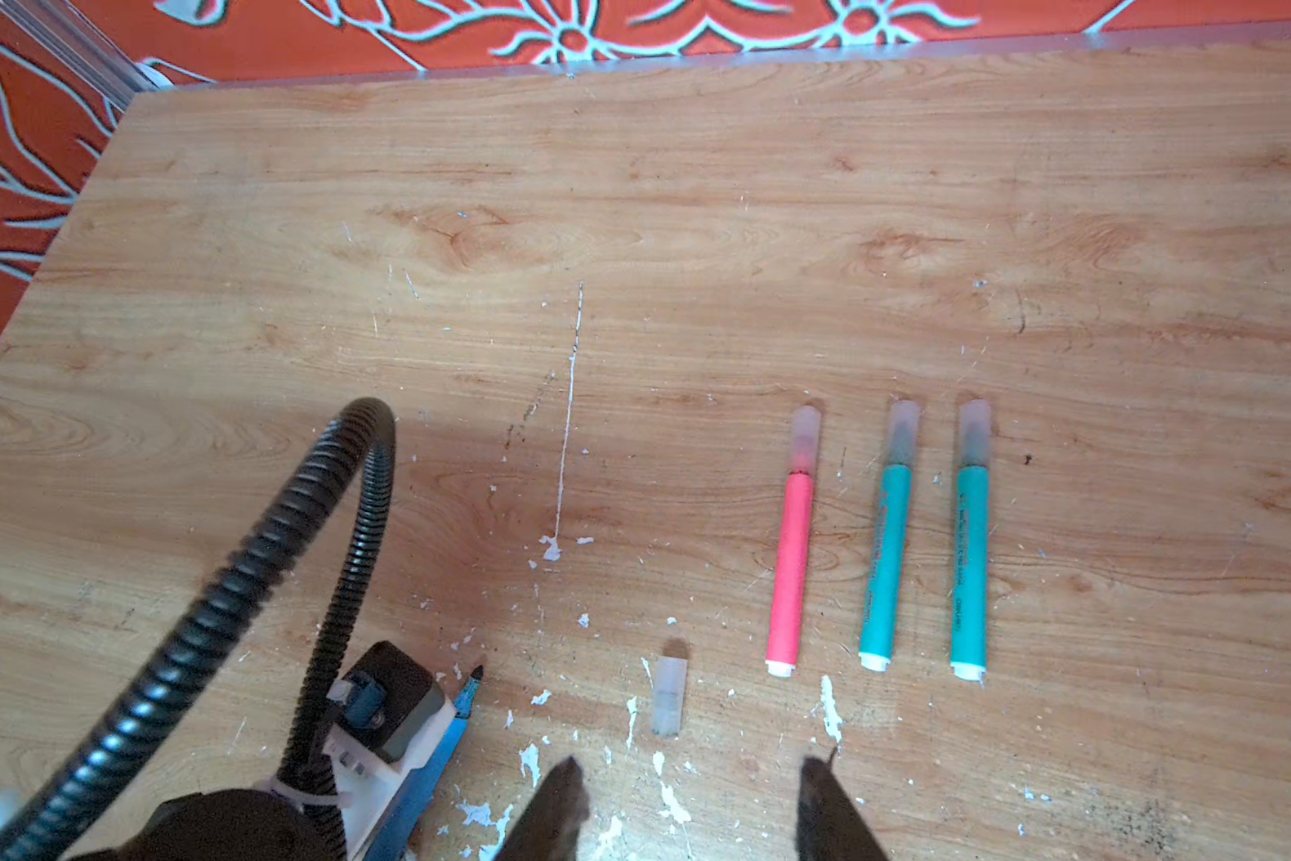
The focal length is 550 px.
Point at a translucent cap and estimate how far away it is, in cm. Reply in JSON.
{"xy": [804, 434], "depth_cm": 31.2}
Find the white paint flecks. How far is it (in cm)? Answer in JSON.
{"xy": [683, 813], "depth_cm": 27.3}
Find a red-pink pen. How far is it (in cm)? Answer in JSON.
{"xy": [792, 569], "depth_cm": 28.7}
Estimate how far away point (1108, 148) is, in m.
0.340
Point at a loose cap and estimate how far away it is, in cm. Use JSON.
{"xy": [669, 696], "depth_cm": 28.2}
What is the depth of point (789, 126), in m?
0.391
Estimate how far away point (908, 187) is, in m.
0.358
